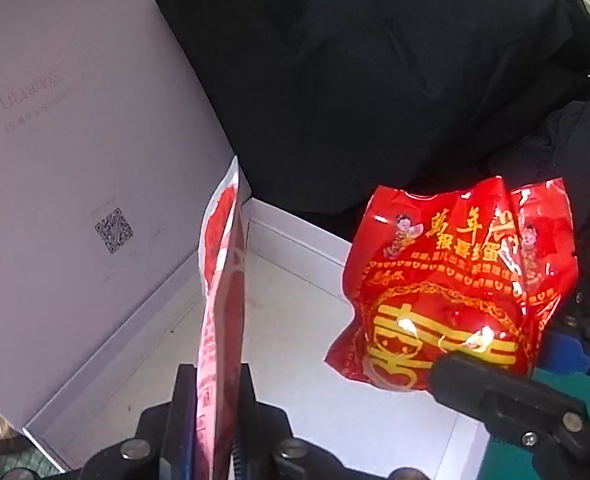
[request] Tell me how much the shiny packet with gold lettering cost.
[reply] The photo doesn't show what the packet cost, so I can't tell.
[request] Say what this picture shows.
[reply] It shows black gripper parts and two red packets in front of an open white box, with black fabric behind.
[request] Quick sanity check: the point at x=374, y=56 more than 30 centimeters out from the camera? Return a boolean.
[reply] false
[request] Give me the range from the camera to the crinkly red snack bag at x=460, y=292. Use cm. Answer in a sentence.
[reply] Its depth is about 11.5 centimeters.
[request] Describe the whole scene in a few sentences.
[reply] A shallow white box lies open, with a small square code printed on the panel at the left and black fabric behind it. A shiny red packet with gold lettering is on the right, and a thin red-and-white packet is seen nearly edge-on toward the left. Black gripper parts reach in from the bottom, and some teal and blue material shows at the lower right.
